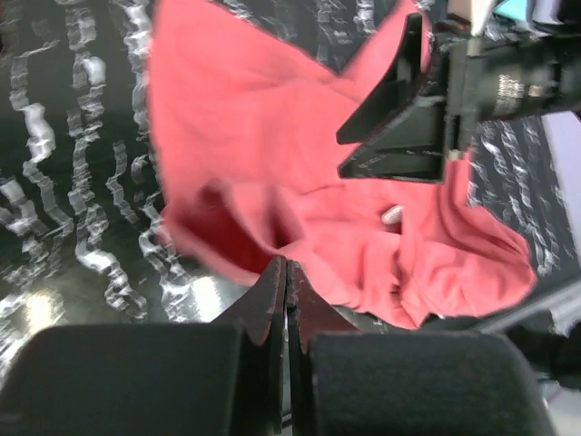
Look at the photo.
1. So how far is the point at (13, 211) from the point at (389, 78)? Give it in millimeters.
349 mm
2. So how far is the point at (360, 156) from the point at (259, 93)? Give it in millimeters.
188 mm
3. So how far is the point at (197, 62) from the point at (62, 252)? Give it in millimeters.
241 mm
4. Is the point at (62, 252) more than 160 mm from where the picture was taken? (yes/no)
Yes
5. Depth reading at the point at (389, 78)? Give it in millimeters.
305 mm
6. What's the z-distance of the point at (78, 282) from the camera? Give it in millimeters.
321 mm
